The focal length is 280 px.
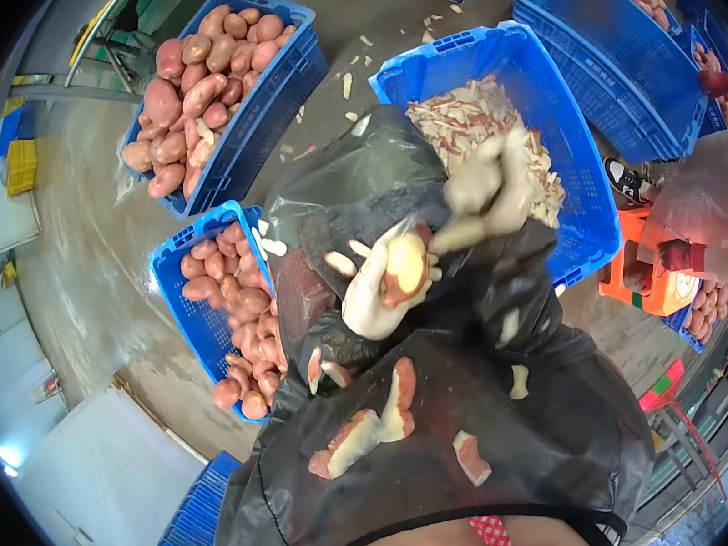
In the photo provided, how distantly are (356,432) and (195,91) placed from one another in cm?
65.9

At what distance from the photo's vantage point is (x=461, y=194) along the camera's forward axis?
23.7 centimetres

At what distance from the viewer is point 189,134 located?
0.487 m

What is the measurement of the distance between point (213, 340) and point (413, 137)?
787 mm

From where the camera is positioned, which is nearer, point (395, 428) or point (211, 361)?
point (395, 428)

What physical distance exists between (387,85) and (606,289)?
955 mm

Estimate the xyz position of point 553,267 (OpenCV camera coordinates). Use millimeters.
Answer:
(434, -11, 536)

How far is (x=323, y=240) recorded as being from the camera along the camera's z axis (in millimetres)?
406

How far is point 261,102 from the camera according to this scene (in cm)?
53.1

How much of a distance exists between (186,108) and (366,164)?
0.450m

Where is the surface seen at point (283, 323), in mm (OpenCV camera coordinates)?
(-130, 81, 430)

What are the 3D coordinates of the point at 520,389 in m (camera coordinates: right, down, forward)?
(0.138, 0.105, 0.205)

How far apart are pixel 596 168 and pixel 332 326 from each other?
61.7 cm

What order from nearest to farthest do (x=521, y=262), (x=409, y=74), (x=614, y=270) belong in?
(x=521, y=262) < (x=409, y=74) < (x=614, y=270)

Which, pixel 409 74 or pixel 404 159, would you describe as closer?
pixel 404 159

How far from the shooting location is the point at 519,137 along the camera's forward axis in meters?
0.195

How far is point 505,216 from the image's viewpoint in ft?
0.792

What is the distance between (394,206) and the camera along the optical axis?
0.336m

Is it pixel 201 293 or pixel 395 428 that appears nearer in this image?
pixel 395 428

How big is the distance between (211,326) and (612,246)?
3.743 feet

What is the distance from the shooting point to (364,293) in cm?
30.7

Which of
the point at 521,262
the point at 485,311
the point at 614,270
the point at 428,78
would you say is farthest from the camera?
the point at 614,270

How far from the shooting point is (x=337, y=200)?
38.8 cm
